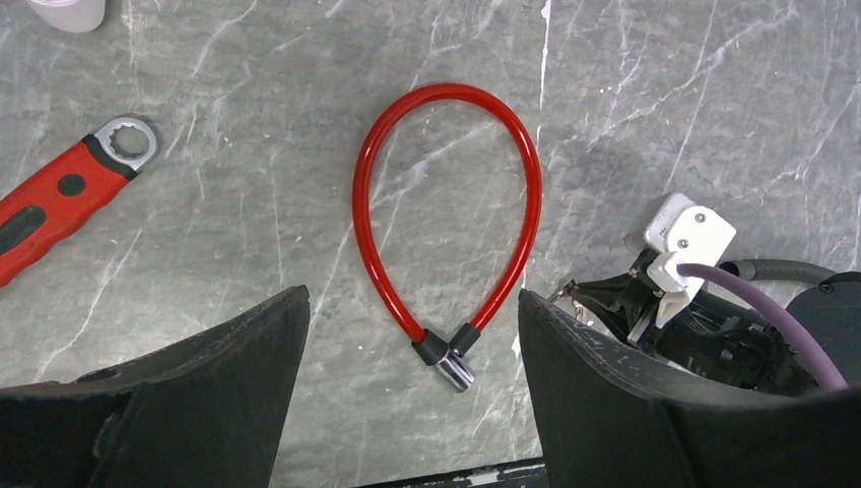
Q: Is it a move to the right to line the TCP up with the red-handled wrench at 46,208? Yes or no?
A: no
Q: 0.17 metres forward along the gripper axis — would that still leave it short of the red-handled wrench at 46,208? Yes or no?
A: no
